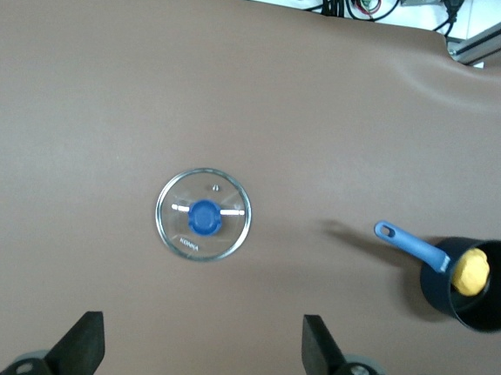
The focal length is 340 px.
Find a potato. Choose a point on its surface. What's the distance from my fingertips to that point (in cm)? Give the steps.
Where the fingertips would meet: pixel (203, 333), depth: about 16.4 cm
Potato: pixel (470, 271), depth: about 62.2 cm
Ahead = object depth - fingertip depth = 62.2 - 16.4 = 45.8 cm
Right of the fingertips: about 46.8 cm
Down from the fingertips: about 5.8 cm
Straight-line distance = sqrt(ahead^2 + right^2 + down^2) = sqrt(45.8^2 + 46.8^2 + 5.8^2) = 65.7 cm
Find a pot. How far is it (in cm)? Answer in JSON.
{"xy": [467, 298], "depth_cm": 67.2}
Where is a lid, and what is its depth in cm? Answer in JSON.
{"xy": [202, 214], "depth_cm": 57.2}
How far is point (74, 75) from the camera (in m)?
0.591
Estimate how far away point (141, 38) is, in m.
0.602
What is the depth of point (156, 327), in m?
0.621
